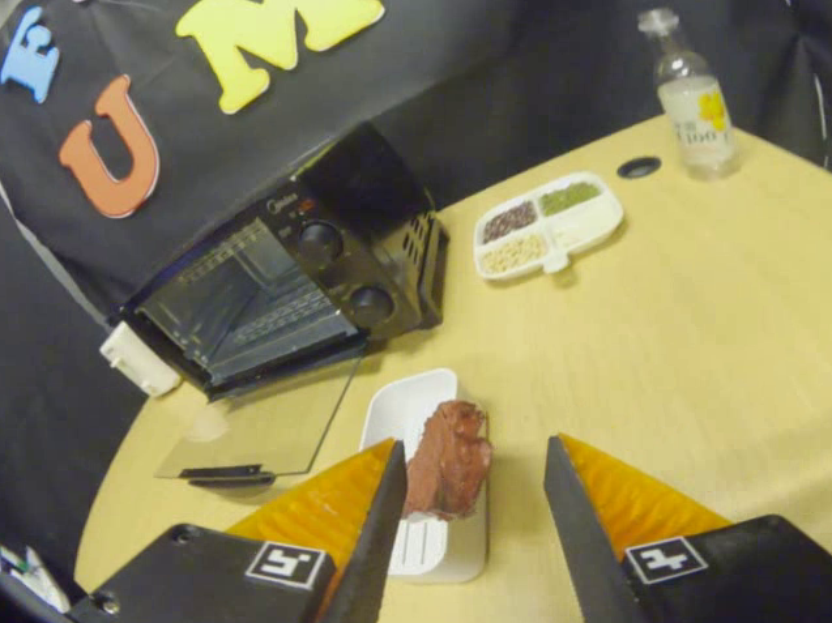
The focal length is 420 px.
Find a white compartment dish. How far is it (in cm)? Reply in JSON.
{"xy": [537, 243], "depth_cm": 41.7}
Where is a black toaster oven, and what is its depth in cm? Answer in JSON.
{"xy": [259, 325], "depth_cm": 50.6}
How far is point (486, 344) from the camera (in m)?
0.354
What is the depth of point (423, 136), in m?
0.685
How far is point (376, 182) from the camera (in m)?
0.424
